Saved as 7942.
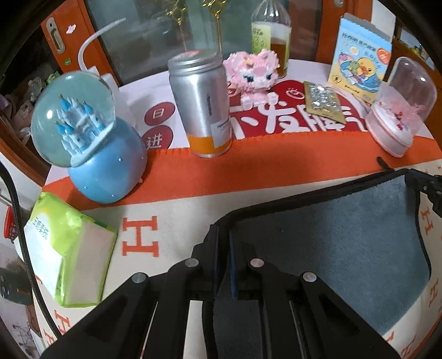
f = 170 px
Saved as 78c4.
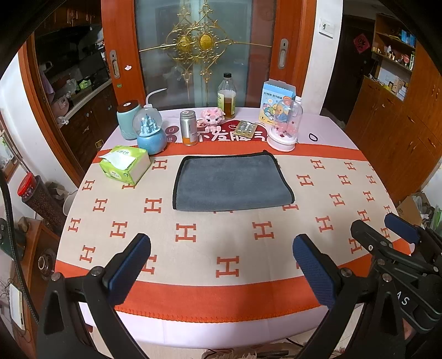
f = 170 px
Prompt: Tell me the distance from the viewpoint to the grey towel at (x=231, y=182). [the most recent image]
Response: 0.442 metres

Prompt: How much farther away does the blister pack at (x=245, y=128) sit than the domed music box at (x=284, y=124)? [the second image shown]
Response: 0.139 metres

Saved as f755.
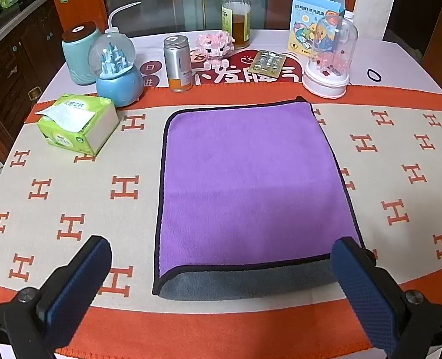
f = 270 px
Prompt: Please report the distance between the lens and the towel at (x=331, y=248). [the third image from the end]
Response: 0.124 metres

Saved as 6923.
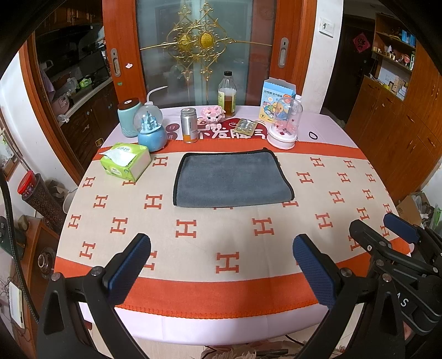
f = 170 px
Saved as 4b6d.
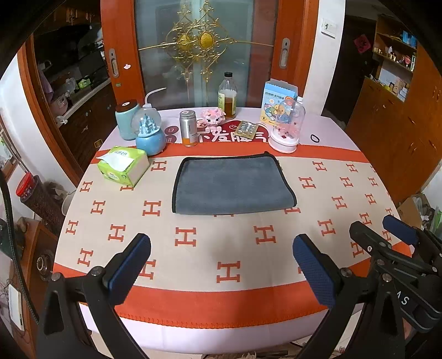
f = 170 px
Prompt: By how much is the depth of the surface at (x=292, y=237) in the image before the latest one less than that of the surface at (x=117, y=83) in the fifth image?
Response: 0.265 metres

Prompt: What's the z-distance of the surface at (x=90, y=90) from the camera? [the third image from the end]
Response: 0.562 metres

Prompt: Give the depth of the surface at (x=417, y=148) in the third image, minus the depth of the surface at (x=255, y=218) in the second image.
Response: 0.059 metres

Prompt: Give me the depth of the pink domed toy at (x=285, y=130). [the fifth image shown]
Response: 0.496 metres

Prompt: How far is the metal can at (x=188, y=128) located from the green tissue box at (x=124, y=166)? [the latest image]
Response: 0.221 metres

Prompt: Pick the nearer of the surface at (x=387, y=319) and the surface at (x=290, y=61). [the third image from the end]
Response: The surface at (x=387, y=319)

